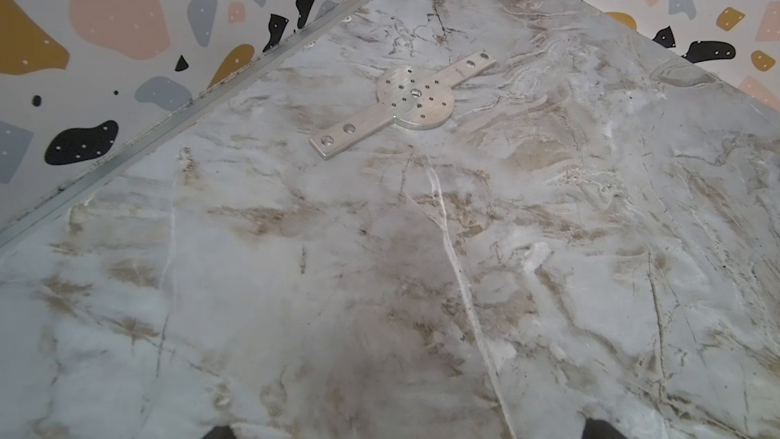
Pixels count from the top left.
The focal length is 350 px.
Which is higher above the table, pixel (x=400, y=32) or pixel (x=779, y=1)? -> Pixel (x=779, y=1) is higher.
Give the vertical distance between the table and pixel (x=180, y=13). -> Its height is 0.6 inches.
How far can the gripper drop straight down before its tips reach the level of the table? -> The drop is 3.8 inches.
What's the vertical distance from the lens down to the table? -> The camera is at 8.0 inches.
